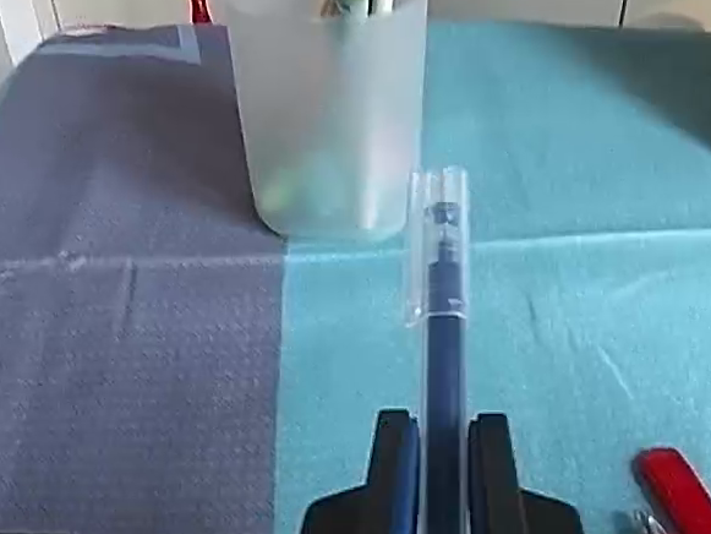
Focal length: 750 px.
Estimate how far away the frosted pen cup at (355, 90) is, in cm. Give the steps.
True size ≈ 6.4 cm
Edges: (235, 85), (421, 94)
Apparent size = √((421 - 235)² + (94 - 85)²) = 186 px
Depth = focal length × true size / apparent size = 750 × 6.4 / 186 = 25.8 cm
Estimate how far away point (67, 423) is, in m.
0.216
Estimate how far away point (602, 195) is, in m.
0.309
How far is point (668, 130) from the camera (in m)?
0.347
